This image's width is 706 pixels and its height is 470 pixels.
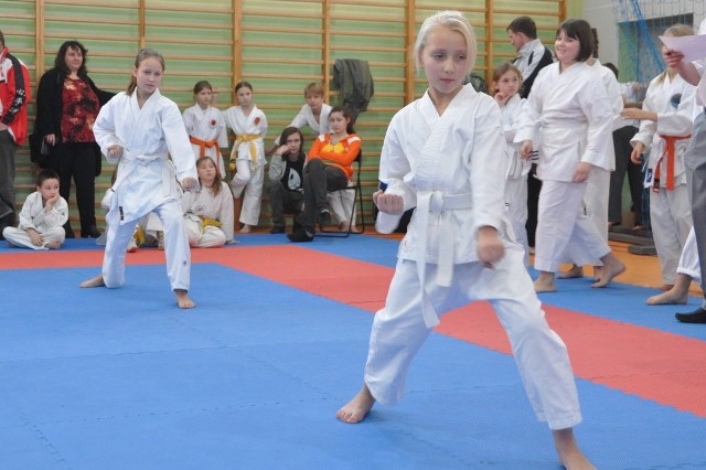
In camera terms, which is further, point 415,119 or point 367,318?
point 367,318

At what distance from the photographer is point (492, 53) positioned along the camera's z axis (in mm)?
10789

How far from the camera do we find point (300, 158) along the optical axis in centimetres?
966

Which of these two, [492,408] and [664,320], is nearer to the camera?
[492,408]

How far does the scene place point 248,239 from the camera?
9.11m

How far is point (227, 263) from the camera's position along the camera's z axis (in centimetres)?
730

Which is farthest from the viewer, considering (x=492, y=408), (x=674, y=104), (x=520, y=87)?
(x=520, y=87)

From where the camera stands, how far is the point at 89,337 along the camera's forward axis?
14.3ft

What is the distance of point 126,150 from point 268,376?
94.7 inches

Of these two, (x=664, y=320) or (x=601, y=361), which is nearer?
(x=601, y=361)

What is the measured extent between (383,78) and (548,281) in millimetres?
5006

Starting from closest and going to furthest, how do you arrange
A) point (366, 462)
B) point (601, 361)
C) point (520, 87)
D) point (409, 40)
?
point (366, 462) → point (601, 361) → point (520, 87) → point (409, 40)

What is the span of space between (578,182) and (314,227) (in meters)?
4.02

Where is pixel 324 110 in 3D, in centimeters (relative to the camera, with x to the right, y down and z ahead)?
(-28, -123, 970)

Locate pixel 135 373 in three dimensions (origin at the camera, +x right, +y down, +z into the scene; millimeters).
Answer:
(-806, 512, 3629)

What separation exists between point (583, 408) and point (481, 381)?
0.46m

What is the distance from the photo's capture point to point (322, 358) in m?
3.93

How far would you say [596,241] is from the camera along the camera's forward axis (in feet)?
19.9

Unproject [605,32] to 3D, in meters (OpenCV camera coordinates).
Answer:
(2.69, -2.16, 10.45)

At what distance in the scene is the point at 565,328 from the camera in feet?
15.6

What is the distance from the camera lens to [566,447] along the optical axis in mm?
2543

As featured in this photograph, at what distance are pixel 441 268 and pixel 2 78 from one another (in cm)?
675

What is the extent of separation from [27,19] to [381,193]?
729 cm
